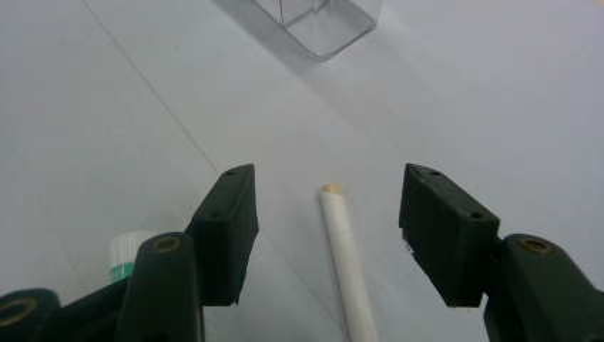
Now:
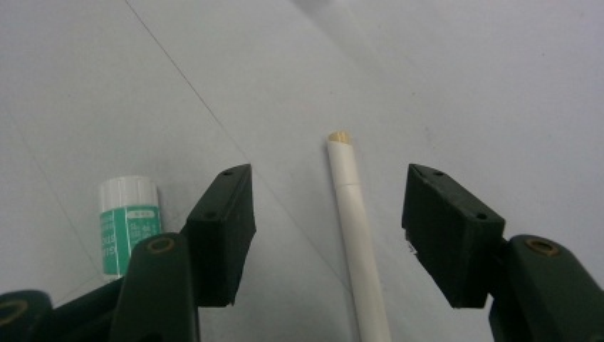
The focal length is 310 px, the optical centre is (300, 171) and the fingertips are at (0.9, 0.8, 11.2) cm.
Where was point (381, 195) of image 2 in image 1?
[371, 239]
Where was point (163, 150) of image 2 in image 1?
[168, 204]
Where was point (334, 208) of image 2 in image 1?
[329, 255]
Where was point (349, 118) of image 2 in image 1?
[340, 170]
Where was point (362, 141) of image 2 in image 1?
[353, 192]
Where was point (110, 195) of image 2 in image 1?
[120, 250]
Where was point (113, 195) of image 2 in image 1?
[123, 250]
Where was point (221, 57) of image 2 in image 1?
[222, 116]
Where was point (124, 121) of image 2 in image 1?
[132, 178]
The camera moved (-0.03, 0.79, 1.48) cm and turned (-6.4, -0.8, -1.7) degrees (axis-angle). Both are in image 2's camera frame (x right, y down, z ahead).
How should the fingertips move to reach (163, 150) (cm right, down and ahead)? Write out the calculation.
Same point in image 1: (168, 204)
Lens distortion: small
With the camera's turn undone = (168, 204) rotated by (6.4, 0.8, 1.7) degrees = (173, 165)
Disparity in y = 165 - 150 = 15 px
Pixels from centre = 165 - 171 = -6 px
Depth = (focal length * move down - pixels from centre * move ahead) / disparity = (310 * 0.79 - (-6) * 1.48) / 15 = (244.9 - (-8.88)) / 15 = 253.78 / 15 = 16.9 cm
Right of the camera = (x - centre x) * depth / focal length = (163 - 300) * 16.9 / 310 = -7.5 cm
Down from the camera = (y - centre y) * depth / focal length = (150 - 171) * 16.9 / 310 = -1.1 cm
From the fingertips = (right, down, depth) - fingertips = (-7.5, -1.1, 16.9) - (0.9, 0.8, 11.2) = (-8.4, -1.9, 5.7) cm
Would the fingertips close on that exact spot? no
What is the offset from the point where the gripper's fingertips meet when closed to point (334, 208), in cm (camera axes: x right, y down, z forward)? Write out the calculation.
Same point in image 1: (329, 255)
Lens distortion: small, but the point shifts too little to triangulate reliably
Estimated depth: about 15.6 cm
Right of the camera = (x - centre x) * depth / focal length = (334 - 300) * 15.6 / 310 = 1.7 cm
Down from the camera = (y - centre y) * depth / focal length = (208 - 171) * 15.6 / 310 = 1.9 cm
From the fingertips = (right, down, depth) - fingertips = (1.7, 1.9, 15.6) - (0.9, 0.8, 11.2) = (0.8, 1.1, 4.4) cm
Would the fingertips close on that exact spot? no
